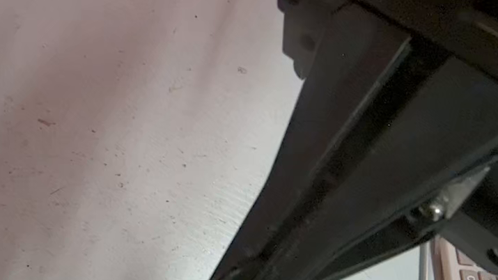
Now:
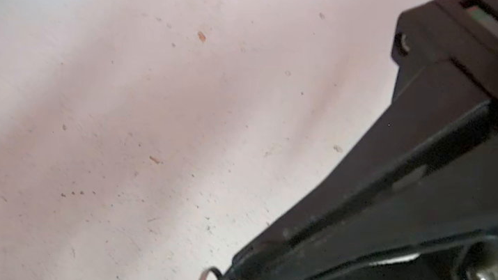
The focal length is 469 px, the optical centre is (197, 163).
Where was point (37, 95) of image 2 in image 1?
out of view
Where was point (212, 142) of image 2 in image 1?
[107, 88]
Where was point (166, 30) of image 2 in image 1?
out of view
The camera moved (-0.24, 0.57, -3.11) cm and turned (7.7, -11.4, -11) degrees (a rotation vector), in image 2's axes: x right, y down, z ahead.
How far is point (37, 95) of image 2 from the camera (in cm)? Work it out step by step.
In image 1: out of view, so can't triangulate
Depth ≈ 30.5 cm
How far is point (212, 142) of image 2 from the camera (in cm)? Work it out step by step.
In image 1: (107, 88)
Lens distortion: small, but non-square pixels can throw off triangulation
Depth ≈ 33.6 cm
